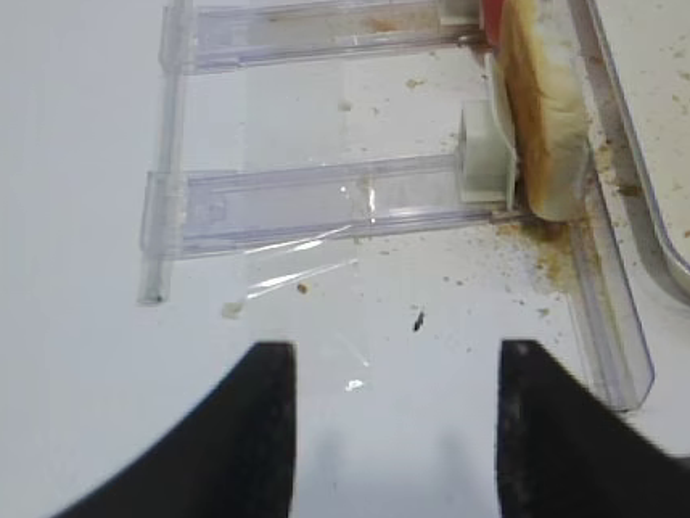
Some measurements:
Q1. How far off is pixel (4, 23) from whoever took this picture?
A: 0.277 m
B: 0.440 m
C: 1.110 m
D: 0.699 m
A1. B

Q2. What distance separates pixel (451, 50) from the camera?
A: 0.236 m
B: 0.138 m
C: 0.689 m
D: 0.403 m
A2. D

Q3. What's the camera's distance to pixel (26, 341)?
A: 0.195 m
B: 0.339 m
A3. B

Q4. distance from camera to pixel (605, 8)?
A: 0.190 m
B: 0.131 m
C: 0.275 m
D: 0.398 m
A4. D

Q5. Let me know the depth of pixel (611, 68).
A: 0.791 m
B: 0.540 m
C: 1.159 m
D: 0.369 m
A5. D

Q6. What's the z-distance of pixel (222, 242) from the camera?
A: 0.357 m
B: 0.079 m
C: 0.037 m
D: 0.169 m
A6. A

Q7. What's the 3D distance pixel (611, 68) to pixel (222, 242)?
A: 0.202 m
B: 0.441 m
A7. A

